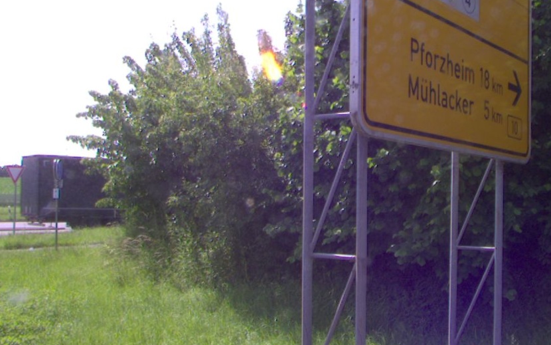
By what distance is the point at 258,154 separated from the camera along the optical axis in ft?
35.0

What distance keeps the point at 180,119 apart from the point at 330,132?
12.4 feet

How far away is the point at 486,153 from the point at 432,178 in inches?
113

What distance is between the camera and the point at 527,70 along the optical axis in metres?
5.50

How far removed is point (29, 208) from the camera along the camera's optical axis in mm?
35371

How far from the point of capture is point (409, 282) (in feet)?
30.5

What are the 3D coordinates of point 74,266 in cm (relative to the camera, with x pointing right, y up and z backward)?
(-462, -210, -1561)

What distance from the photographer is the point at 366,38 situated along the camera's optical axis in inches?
144

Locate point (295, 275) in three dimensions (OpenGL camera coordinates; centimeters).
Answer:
(35, -164, -1080)

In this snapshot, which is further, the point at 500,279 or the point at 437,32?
the point at 500,279

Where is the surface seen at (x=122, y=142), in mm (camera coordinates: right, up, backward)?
(-3436, 637, -15381)

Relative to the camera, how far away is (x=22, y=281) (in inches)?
493

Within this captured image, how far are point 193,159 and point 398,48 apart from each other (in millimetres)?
10138

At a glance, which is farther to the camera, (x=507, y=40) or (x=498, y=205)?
(x=498, y=205)

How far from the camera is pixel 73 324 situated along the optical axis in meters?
9.37

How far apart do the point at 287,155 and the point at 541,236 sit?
172 inches

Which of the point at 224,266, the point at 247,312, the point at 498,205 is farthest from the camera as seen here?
the point at 224,266

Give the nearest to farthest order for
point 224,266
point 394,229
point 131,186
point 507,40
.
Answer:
point 507,40 < point 394,229 < point 224,266 < point 131,186

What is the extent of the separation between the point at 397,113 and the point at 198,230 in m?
9.81

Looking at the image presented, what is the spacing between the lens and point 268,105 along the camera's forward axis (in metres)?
9.71

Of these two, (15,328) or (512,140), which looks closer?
(512,140)

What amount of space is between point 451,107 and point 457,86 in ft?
0.51

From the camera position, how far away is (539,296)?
758 centimetres
